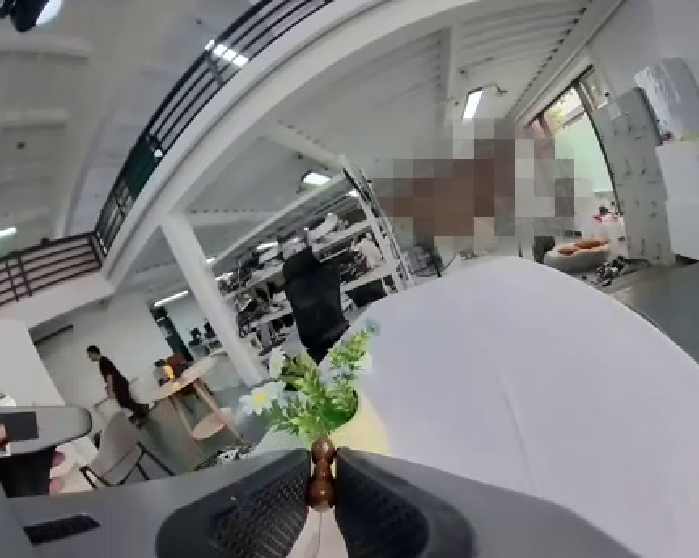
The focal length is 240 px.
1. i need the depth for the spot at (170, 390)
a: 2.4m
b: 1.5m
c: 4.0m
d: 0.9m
b
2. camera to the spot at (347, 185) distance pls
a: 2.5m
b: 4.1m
a
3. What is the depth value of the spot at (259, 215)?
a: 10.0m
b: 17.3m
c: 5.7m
c
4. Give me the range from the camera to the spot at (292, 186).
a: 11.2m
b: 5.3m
b
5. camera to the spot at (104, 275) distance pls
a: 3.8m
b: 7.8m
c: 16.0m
a
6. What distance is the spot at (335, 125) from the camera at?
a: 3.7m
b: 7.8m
a
